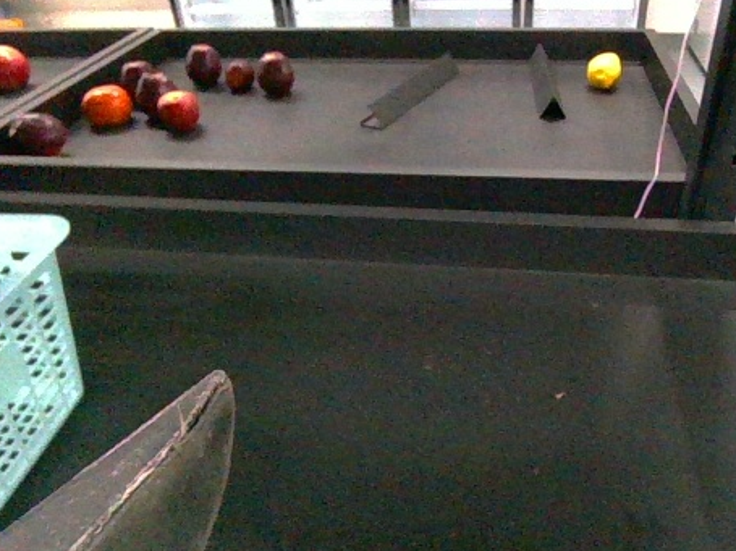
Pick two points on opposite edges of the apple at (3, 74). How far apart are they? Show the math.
Physical size ≈ 9.8 cm
Opposite edges: (3, 46), (3, 91)
Size in pixels = 91 - 46 = 45 px
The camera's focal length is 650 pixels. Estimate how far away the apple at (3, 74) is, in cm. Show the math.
Distance = focal length * physical size / size in pixels = 650 * 9.8 / 45 = 141.6 cm
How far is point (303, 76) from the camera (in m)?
1.445
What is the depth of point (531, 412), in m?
0.618
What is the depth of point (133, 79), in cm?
129.9
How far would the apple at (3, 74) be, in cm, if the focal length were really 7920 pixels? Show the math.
Distance = focal length * physical size / size in pixels = 7920 * 9.8 / 45 = 1724.8 cm
